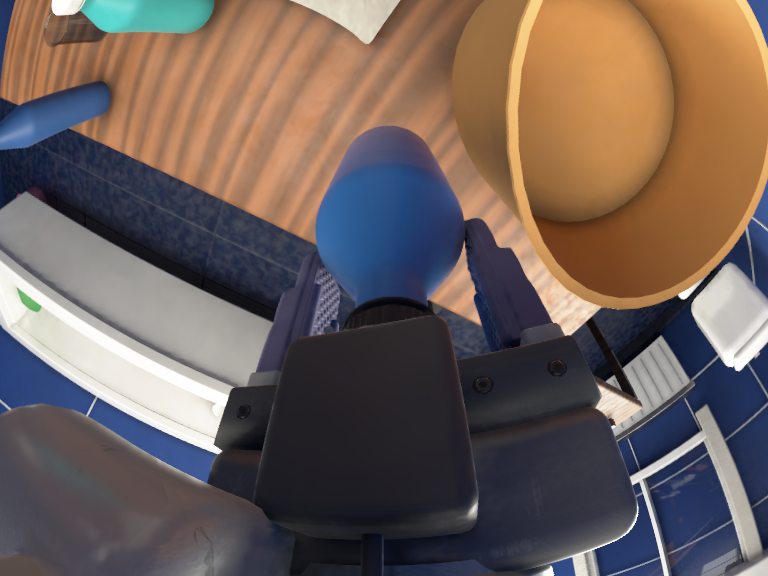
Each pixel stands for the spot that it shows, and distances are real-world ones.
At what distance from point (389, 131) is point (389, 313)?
14.7 centimetres

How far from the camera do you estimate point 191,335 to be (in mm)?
1136

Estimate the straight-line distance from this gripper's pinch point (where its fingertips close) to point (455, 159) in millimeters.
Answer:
294

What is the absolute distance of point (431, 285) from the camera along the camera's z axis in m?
0.11

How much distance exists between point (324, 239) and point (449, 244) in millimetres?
51

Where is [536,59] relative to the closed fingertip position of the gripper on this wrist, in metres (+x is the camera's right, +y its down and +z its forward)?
(0.147, -0.216, 0.079)

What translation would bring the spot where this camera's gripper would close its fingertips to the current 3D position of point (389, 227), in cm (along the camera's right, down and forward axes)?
(-0.5, -0.6, -4.9)

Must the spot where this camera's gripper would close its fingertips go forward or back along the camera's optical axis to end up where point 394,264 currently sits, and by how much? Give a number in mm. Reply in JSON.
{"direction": "back", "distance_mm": 55}

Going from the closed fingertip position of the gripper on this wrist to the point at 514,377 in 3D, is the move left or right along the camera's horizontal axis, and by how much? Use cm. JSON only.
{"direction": "right", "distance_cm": 2.2}

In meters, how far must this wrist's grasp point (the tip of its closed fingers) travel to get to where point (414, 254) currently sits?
0.05

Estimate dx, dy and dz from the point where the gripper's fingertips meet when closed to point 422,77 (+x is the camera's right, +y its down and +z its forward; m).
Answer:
(0.040, -0.240, 0.167)

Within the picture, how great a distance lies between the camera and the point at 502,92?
0.15 m

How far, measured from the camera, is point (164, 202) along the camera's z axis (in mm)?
1236

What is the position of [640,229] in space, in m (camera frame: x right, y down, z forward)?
(0.307, -0.070, 0.290)

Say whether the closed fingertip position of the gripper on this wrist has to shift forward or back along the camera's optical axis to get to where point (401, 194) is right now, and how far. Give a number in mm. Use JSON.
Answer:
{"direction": "back", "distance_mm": 43}

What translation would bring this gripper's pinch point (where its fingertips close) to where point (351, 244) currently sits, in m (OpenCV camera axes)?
(-0.018, -0.001, -0.045)

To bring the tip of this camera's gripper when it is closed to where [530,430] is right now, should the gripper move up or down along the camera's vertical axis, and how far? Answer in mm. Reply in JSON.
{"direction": "down", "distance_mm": 43}

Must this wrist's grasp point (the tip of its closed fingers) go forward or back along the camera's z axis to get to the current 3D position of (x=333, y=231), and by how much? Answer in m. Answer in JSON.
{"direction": "back", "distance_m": 0.036}

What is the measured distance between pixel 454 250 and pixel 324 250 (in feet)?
0.18

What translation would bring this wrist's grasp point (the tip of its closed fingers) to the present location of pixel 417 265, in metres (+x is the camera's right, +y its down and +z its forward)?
(0.005, 0.007, -0.052)
